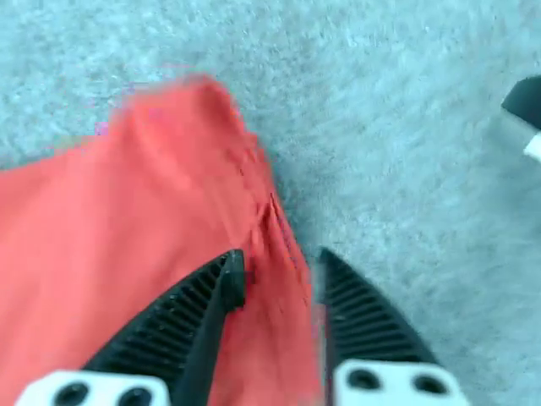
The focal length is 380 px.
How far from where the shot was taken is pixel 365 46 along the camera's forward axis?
9.15 inches

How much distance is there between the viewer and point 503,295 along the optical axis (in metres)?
0.22

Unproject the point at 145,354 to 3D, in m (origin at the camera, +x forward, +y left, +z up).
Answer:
(0.085, 0.025, -0.034)

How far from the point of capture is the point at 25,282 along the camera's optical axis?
16.1cm

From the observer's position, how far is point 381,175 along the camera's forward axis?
219 mm

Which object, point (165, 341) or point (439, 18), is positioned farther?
point (439, 18)

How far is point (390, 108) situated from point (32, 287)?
20.5 cm

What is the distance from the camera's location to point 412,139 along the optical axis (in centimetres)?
22.8

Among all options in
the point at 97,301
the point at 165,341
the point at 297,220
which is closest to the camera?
the point at 165,341

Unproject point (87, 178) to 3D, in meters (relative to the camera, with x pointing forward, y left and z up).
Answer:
(0.170, 0.076, 0.009)

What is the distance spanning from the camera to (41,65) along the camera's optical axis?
0.19m

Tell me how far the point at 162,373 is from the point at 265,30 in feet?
0.63

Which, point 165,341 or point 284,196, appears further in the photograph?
point 284,196

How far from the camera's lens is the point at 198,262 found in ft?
0.55

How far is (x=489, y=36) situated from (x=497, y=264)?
147 mm

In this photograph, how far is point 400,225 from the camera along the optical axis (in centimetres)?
21.7
